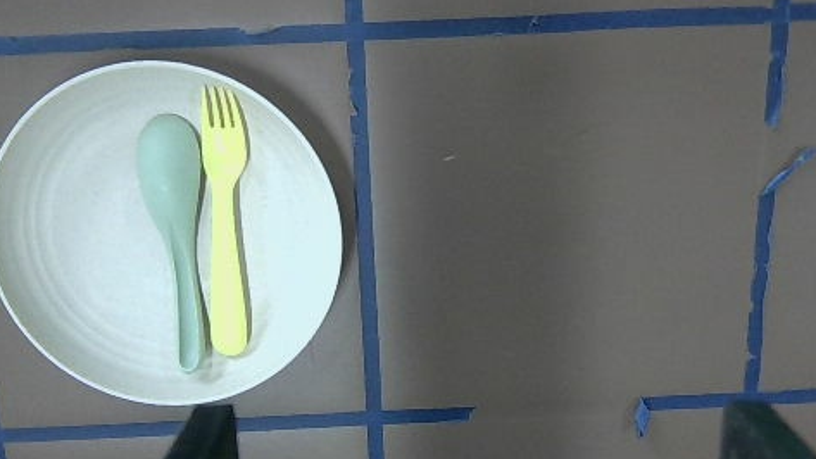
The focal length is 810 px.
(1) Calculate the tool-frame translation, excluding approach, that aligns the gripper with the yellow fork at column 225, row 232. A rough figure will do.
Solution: left 5 inches, then down 1 inch
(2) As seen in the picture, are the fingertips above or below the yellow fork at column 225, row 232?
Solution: below
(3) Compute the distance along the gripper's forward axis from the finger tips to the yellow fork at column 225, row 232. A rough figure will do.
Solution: approx. 12 inches
